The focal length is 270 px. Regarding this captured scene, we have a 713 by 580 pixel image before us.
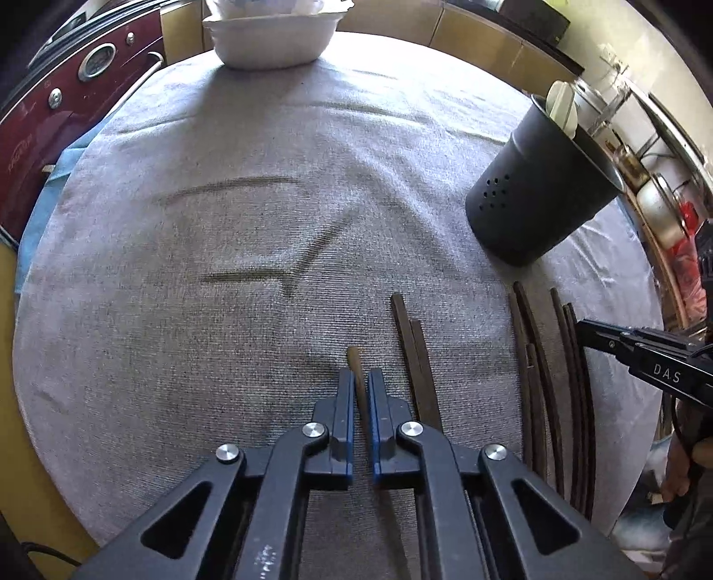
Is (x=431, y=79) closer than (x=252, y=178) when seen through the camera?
No

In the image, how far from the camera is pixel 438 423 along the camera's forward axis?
0.420 feet

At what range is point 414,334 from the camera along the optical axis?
143 millimetres

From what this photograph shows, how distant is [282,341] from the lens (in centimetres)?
13.0

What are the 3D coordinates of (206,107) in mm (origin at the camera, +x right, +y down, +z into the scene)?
(-148, -197, 187)

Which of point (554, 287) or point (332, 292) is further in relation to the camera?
point (554, 287)

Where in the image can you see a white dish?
(272, 33)

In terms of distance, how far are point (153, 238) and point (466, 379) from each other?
208 millimetres

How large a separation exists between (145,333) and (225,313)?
0.167ft

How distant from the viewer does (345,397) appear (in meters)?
0.10

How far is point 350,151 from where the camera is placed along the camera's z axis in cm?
18.6

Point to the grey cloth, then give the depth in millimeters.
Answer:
(267, 155), 171 millimeters

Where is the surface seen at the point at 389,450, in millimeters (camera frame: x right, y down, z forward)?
(10, 43, 74)

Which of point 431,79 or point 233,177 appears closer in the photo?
point 233,177

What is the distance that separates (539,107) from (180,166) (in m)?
0.24

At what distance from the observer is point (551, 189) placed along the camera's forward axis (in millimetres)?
112

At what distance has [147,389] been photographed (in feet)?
0.35

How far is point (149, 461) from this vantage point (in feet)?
0.31

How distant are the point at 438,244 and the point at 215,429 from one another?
0.17 meters
